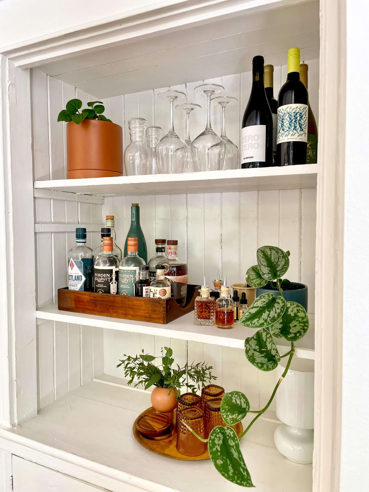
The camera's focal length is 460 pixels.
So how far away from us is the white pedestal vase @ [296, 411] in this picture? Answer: 118.3 centimeters.
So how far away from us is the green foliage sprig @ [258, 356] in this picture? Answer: 106.2 centimeters.
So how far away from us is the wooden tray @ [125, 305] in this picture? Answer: 135.5 centimeters.
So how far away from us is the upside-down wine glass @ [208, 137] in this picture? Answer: 130.6 centimeters.
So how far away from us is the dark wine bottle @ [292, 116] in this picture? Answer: 110.2 centimeters.
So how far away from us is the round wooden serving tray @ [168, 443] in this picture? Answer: 133.3 centimeters.
